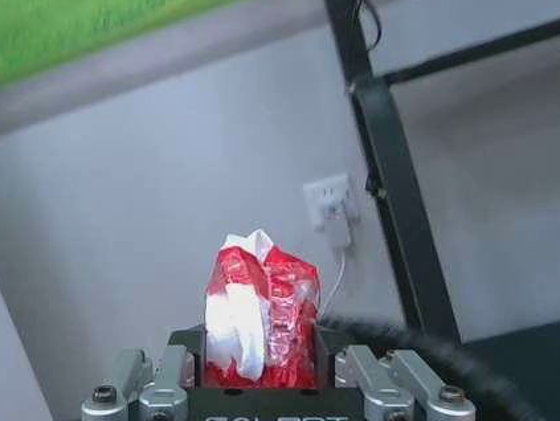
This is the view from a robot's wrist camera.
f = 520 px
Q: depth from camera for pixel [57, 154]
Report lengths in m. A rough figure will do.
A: 0.96 meters
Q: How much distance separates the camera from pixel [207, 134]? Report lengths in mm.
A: 937 millimeters
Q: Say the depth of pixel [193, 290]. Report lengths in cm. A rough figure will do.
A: 101 centimeters
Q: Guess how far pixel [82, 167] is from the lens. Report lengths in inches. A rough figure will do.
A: 38 inches
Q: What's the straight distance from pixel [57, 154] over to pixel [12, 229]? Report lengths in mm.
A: 190 millimeters
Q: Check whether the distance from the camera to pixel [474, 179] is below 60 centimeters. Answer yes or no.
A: no
